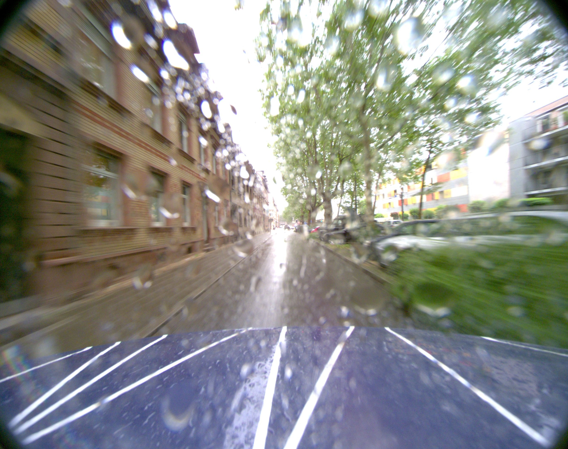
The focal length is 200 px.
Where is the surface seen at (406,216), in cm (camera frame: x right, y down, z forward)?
(2370, -200, 3889)

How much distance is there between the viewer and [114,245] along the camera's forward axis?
17.2 ft

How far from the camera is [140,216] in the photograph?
20.5 ft

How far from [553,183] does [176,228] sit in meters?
34.3

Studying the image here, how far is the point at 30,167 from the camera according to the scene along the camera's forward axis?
3.52 m

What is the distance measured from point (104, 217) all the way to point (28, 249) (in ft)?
6.76

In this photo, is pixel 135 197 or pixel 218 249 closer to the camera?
pixel 135 197

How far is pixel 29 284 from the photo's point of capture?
3550 mm

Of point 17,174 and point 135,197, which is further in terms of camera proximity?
point 135,197

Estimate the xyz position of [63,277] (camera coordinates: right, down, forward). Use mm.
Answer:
(-4307, 985, 3878)

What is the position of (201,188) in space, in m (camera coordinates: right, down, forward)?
(-4.49, -2.05, 10.73)

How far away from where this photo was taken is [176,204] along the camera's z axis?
833cm

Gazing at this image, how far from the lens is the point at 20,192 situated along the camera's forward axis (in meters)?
3.55

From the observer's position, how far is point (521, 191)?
21.7 metres

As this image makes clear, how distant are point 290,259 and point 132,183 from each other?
6.66 metres

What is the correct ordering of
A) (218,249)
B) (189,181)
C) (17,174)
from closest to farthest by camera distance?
(17,174), (189,181), (218,249)

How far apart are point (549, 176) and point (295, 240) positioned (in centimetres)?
3099

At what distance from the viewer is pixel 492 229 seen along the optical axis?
3.22 meters

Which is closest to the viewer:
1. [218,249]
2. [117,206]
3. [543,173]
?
[117,206]

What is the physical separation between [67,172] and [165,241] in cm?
378

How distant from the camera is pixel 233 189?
1747cm

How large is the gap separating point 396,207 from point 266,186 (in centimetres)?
3237

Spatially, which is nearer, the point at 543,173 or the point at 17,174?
the point at 17,174
